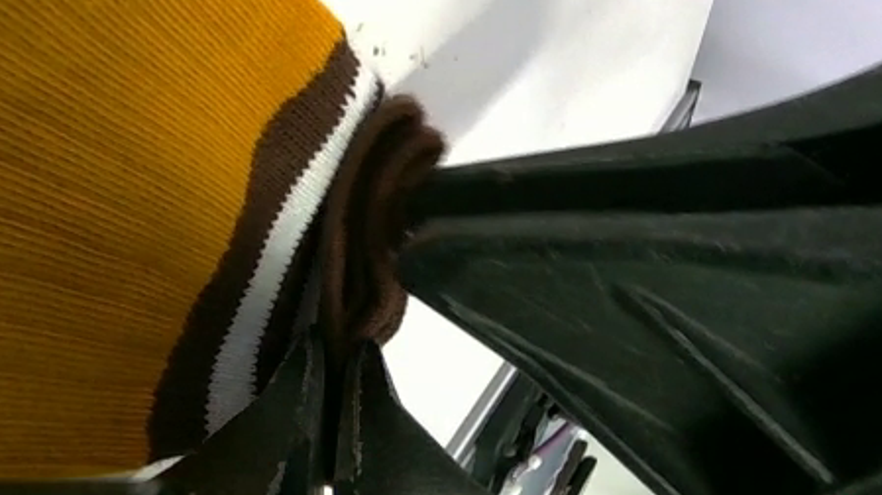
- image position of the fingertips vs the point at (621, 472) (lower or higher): higher
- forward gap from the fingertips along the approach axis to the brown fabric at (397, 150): 3.0 centimeters
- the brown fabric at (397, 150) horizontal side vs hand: right
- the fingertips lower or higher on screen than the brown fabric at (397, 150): lower
